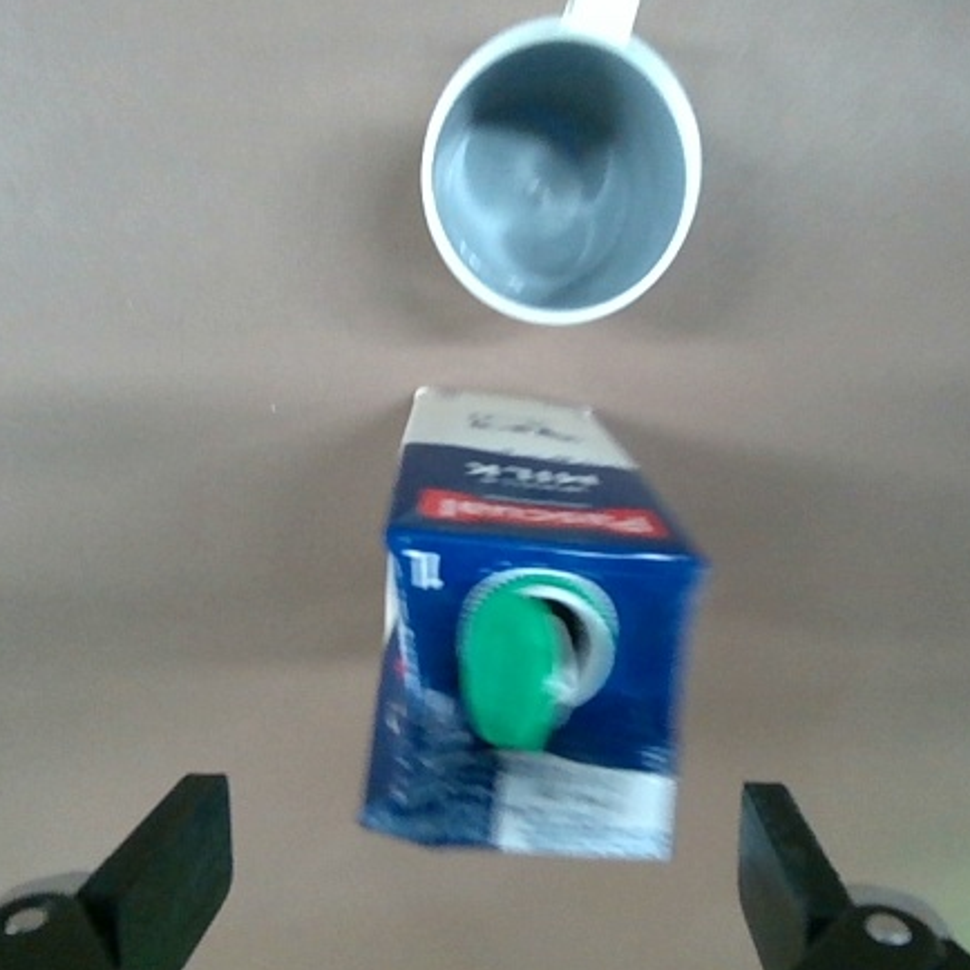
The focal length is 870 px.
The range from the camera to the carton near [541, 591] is 18 centimeters.
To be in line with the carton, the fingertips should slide 1 centimeter to the right.
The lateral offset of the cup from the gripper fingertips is 2 centimeters to the right.
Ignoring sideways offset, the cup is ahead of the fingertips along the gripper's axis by 19 centimeters.
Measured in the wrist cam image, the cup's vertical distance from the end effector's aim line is 18 centimeters up.
